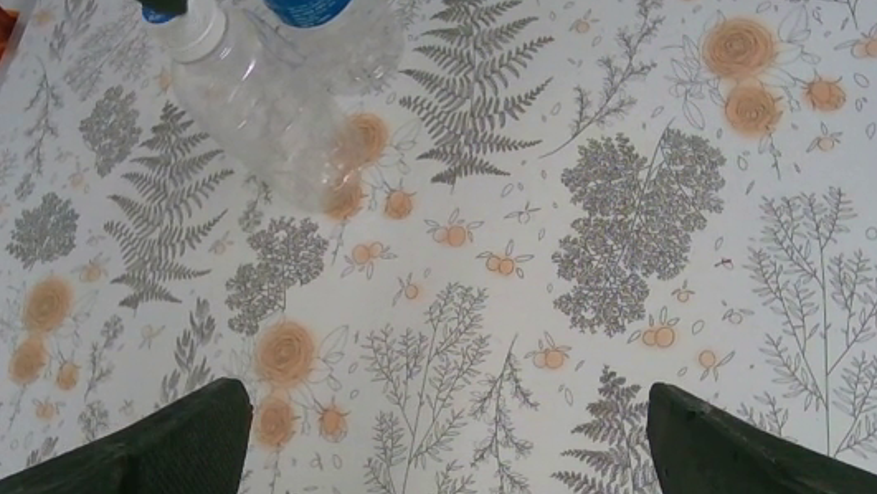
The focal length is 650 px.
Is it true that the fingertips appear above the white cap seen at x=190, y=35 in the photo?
No.
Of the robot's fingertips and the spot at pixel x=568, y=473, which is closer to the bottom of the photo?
The spot at pixel x=568, y=473 is closer to the bottom edge than the robot's fingertips.
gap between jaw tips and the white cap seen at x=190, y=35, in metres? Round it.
Around 0.22 metres to the white cap seen at x=190, y=35.
